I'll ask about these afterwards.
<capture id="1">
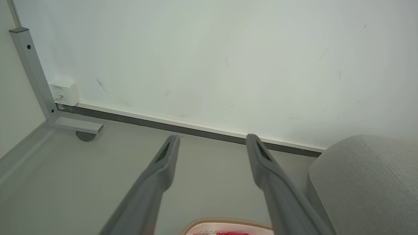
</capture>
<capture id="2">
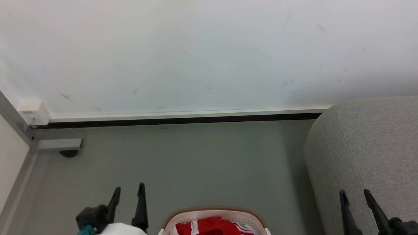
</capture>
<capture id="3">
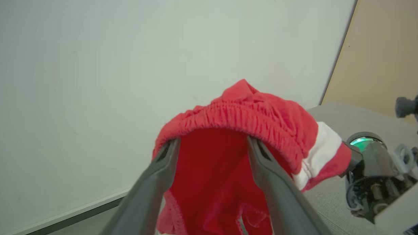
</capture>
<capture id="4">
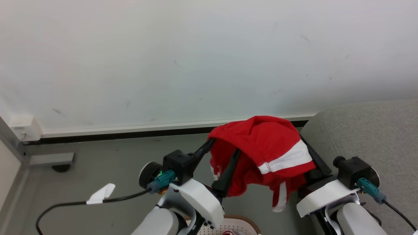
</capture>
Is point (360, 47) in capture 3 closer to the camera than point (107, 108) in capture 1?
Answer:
no
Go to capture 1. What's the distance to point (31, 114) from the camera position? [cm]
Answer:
51.7cm
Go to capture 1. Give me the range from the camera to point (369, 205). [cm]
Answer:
38.8cm
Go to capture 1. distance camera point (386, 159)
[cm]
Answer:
41.3cm
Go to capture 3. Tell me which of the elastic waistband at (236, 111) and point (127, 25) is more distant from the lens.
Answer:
point (127, 25)
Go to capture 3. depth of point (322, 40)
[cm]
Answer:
116.3cm
